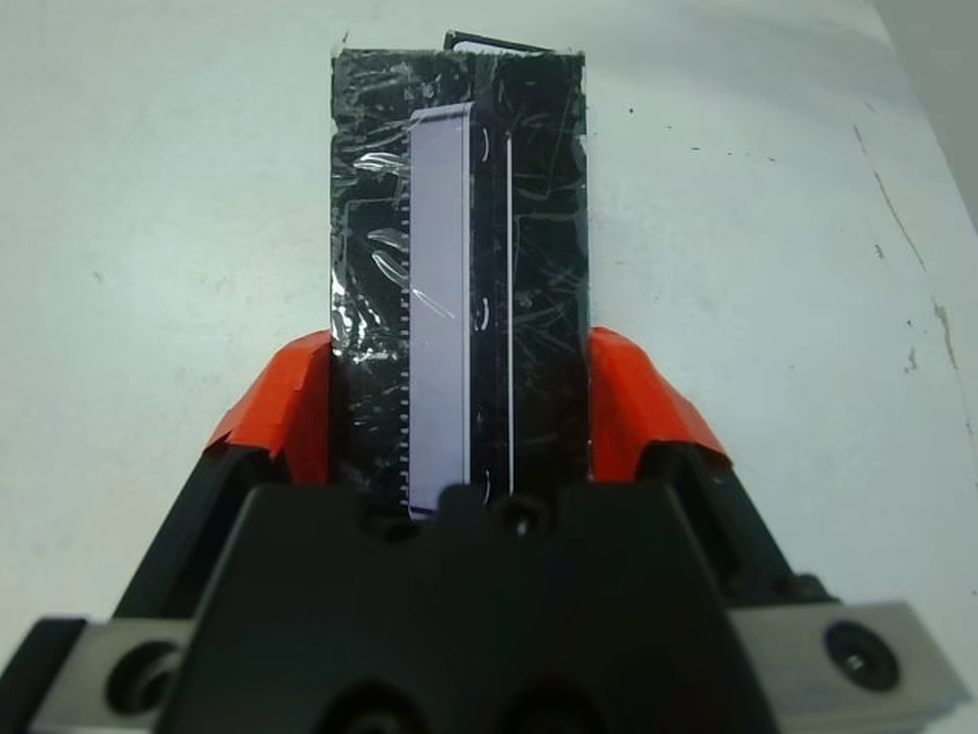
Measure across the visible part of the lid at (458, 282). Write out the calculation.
Actual span ≈ 6.2 cm
Opposite edges: (332, 283), (586, 281)
Span in pixels = sqrt((586 - 332)^2 + (283 - 281)^2) = 254 px
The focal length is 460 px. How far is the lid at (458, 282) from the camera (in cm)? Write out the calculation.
Depth = focal length * actual span / span in pixels = 460 * 6.2 / 254 = 11.2 cm
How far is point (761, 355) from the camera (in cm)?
15.9
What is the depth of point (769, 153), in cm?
19.8
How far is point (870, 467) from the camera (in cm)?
14.9
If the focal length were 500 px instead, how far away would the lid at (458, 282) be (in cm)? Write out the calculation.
Depth = focal length * actual span / span in pixels = 500 * 6.2 / 254 = 12.2 cm
